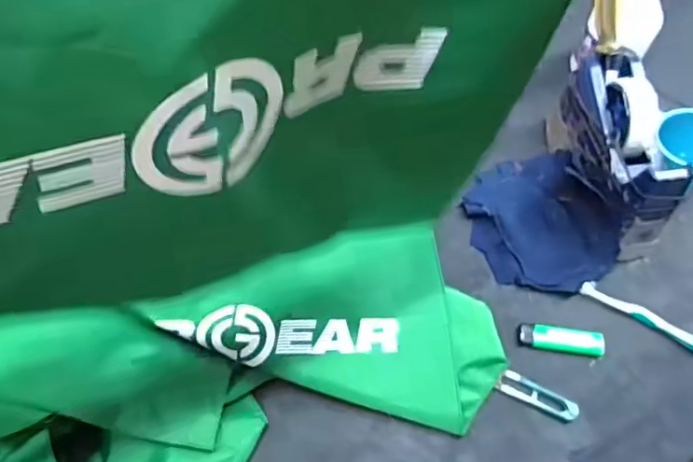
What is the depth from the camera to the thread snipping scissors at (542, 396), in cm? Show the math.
Edges: (499, 378), (578, 417)
Real size across the view ≈ 8.5 cm
Size in pixels = √((578 − 499)² + (417 − 378)²) = 88 px
Focal length ≈ 560 px
Distance = focal length × real size / size in pixels = 560 × 8.5 / 88 = 54.1 cm
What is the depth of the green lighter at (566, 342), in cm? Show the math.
Edges: (516, 333), (605, 346)
Real size across the view ≈ 9.1 cm
Size in pixels = √((605 − 516)² + (346 − 333)²) = 90 px
Distance = focal length × real size / size in pixels = 560 × 9.1 / 90 = 56.6 cm
